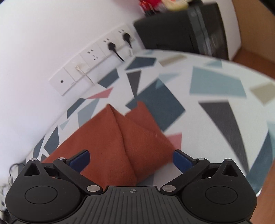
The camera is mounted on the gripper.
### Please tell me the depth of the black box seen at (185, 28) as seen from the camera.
approx. 29.2 centimeters

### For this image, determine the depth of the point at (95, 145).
approx. 24.1 centimeters

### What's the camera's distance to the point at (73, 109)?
approx. 48.7 centimeters

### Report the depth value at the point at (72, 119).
approx. 43.5 centimeters

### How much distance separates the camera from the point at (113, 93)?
approx. 39.9 centimeters

